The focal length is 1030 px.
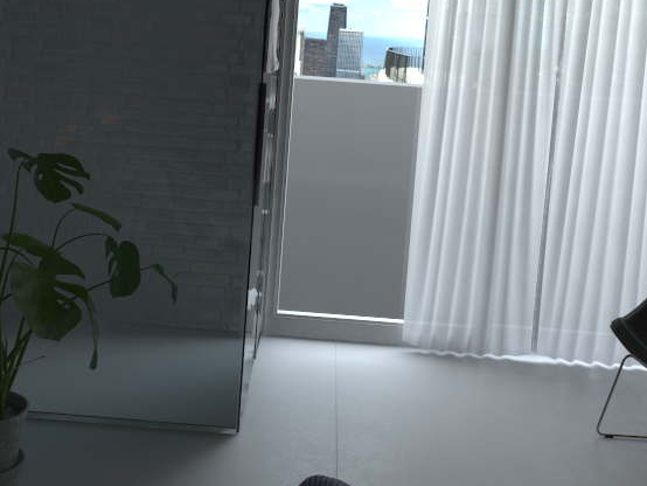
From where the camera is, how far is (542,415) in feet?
14.0

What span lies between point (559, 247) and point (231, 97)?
1.93 metres

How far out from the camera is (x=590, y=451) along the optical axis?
3.94 meters

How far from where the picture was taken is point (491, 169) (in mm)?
4770

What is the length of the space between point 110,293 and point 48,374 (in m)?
0.38

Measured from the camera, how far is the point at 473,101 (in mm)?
4653

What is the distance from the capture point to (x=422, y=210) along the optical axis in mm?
4824

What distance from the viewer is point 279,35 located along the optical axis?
181 inches

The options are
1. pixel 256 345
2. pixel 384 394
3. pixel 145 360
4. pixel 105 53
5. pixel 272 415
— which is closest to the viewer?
pixel 105 53

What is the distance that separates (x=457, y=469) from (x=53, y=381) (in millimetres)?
1470

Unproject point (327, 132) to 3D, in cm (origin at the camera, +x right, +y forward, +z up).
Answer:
(2, 485, 52)

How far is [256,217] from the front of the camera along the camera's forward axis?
3852 mm

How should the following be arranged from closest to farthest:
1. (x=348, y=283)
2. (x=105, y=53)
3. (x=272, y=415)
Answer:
(x=105, y=53) → (x=272, y=415) → (x=348, y=283)

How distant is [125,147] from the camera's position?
3613 millimetres

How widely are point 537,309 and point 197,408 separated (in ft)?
6.01

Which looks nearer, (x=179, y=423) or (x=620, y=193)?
(x=179, y=423)

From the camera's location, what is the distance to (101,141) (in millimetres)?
3611

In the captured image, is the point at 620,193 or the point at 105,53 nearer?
the point at 105,53

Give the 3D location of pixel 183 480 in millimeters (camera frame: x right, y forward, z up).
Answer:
(-451, 3425, -760)

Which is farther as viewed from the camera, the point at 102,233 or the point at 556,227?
the point at 556,227

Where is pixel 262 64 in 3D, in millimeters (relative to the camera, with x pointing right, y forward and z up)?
(-214, 3551, 620)

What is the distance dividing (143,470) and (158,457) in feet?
0.37

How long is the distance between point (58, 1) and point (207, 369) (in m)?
1.41
